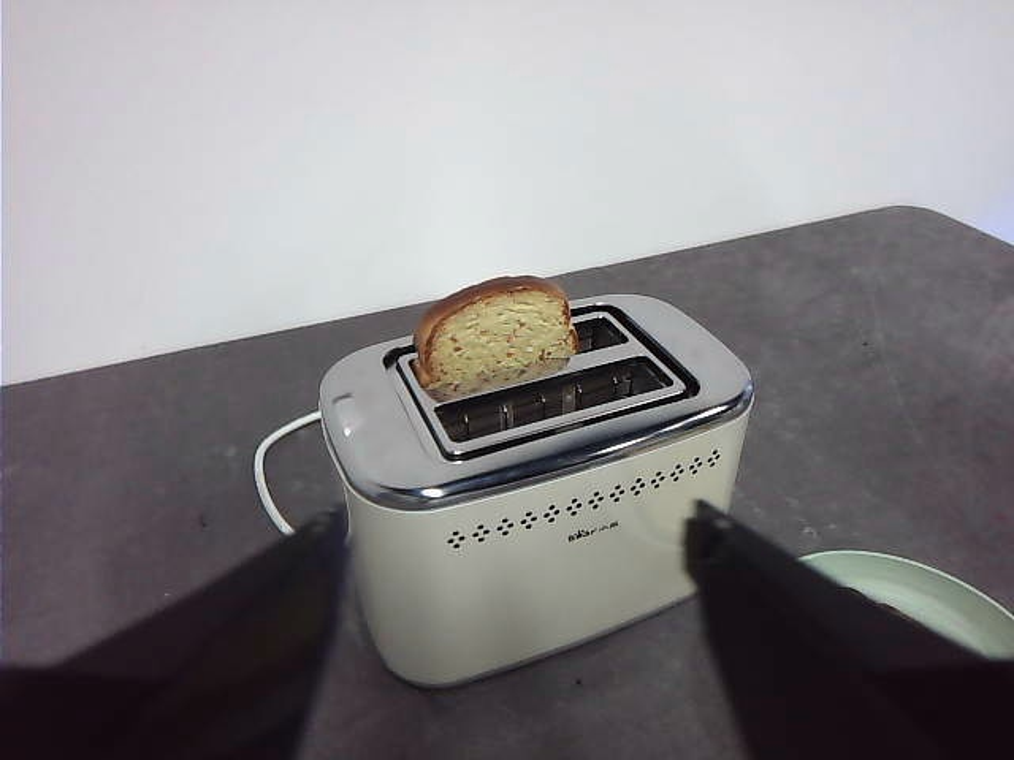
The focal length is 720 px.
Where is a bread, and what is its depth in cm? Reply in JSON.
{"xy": [498, 333], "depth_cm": 44.1}
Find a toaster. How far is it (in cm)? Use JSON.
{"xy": [518, 510], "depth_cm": 37.7}
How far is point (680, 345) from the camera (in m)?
0.454
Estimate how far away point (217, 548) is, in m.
0.565
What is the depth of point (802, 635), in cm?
8.9
